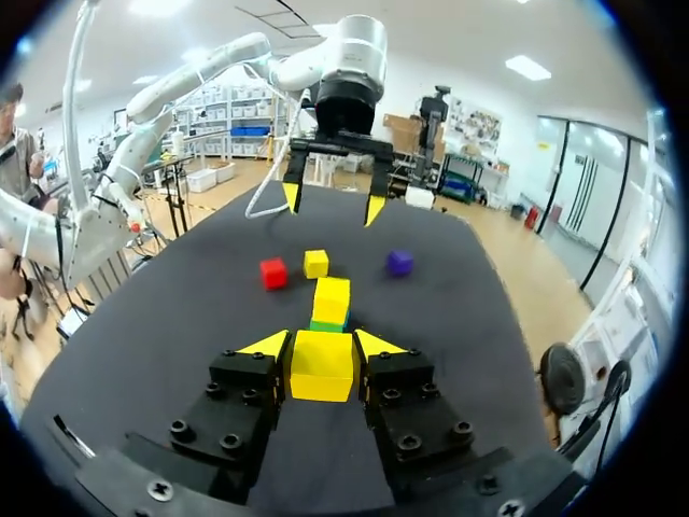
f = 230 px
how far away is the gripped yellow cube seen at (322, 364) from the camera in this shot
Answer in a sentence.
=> The gripped yellow cube seen at (322, 364) sits about 9.3 cm away.
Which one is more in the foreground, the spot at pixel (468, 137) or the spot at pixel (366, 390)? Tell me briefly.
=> The spot at pixel (366, 390).
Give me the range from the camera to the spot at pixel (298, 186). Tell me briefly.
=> Estimated at 27.1 cm.
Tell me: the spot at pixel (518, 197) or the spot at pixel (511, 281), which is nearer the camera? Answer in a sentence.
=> The spot at pixel (511, 281) is nearer.
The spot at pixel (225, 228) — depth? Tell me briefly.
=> About 44.2 cm.
